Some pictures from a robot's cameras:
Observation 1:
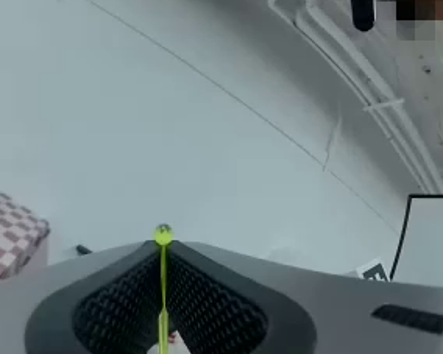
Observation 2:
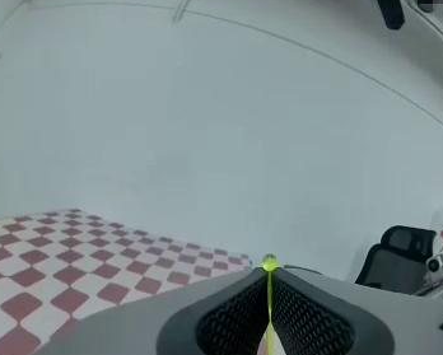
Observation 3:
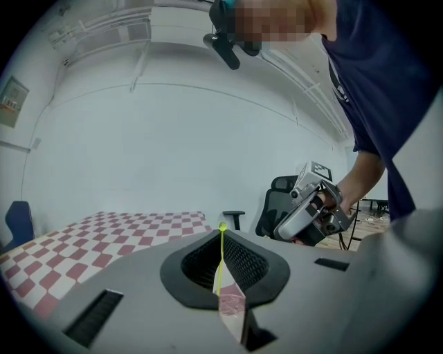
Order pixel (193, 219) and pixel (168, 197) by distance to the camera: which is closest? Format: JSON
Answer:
{"estimate": "pixel (193, 219)"}
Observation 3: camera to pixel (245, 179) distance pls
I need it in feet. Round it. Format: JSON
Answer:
{"estimate_ft": 4}
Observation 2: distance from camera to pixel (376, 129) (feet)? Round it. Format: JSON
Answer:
{"estimate_ft": 3}
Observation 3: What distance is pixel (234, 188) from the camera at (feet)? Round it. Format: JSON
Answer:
{"estimate_ft": 4}
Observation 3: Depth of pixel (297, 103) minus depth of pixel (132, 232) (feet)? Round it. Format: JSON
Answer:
{"estimate_ft": 4}
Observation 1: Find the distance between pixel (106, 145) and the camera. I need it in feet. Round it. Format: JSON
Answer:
{"estimate_ft": 4}
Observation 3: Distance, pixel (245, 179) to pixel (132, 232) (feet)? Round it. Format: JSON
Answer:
{"estimate_ft": 4}
